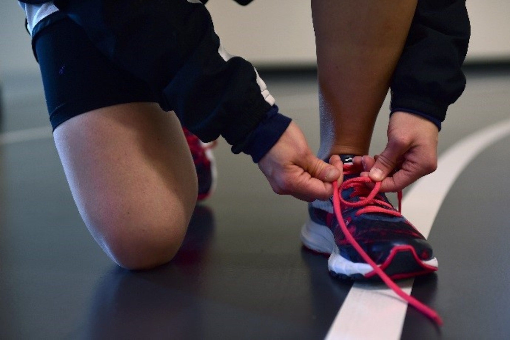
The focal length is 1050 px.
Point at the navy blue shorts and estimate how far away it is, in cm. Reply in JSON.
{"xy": [80, 72], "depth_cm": 161.5}
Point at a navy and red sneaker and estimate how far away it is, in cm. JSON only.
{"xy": [367, 233], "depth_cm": 147.9}
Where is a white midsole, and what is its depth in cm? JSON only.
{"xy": [328, 246], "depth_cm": 161.3}
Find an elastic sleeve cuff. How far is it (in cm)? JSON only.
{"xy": [266, 134], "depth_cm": 143.5}
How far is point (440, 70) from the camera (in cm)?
154.5
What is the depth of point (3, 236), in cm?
179.4
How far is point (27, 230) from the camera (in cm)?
182.7
